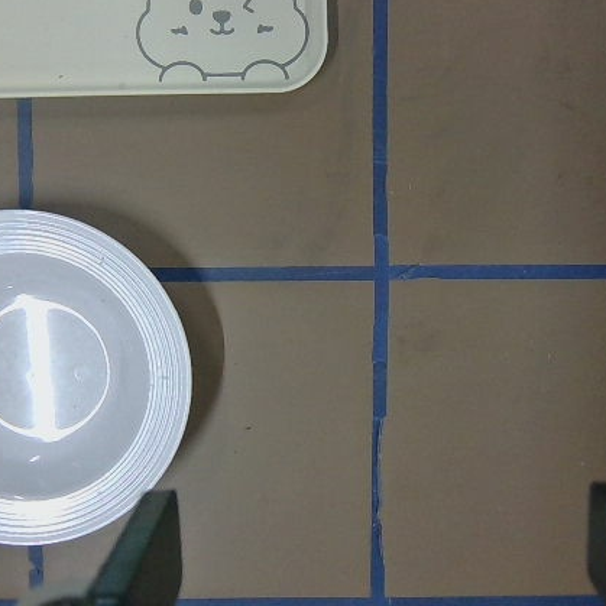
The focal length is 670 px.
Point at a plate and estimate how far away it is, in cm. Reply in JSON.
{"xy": [29, 366], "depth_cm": 47.0}
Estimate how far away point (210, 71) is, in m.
0.46
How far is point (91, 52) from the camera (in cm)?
45.9
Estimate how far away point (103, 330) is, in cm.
46.4
